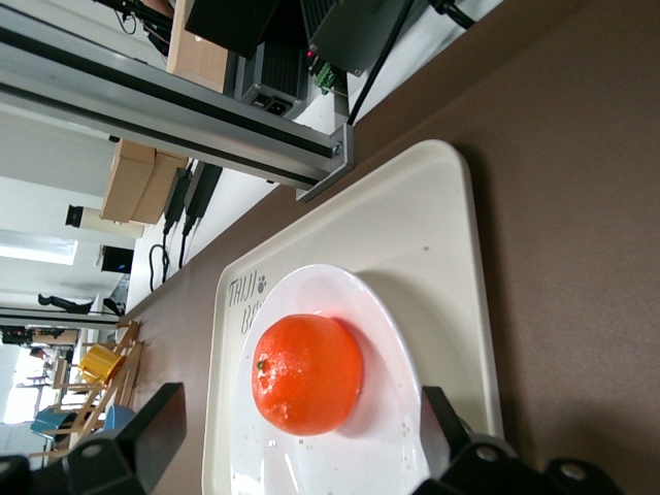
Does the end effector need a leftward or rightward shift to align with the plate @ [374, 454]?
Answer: That's right.
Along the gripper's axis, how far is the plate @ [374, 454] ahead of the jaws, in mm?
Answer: Still 60 millimetres.
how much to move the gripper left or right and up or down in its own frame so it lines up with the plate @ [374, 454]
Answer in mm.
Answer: Go 36 millimetres to the right and 67 millimetres down.
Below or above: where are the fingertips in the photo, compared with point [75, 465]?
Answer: The fingertips appear above point [75, 465] in the photo.
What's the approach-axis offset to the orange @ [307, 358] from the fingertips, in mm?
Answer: Estimated 59 millimetres.
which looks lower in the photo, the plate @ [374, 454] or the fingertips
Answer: In the photo, the plate @ [374, 454] appears lower than the fingertips.
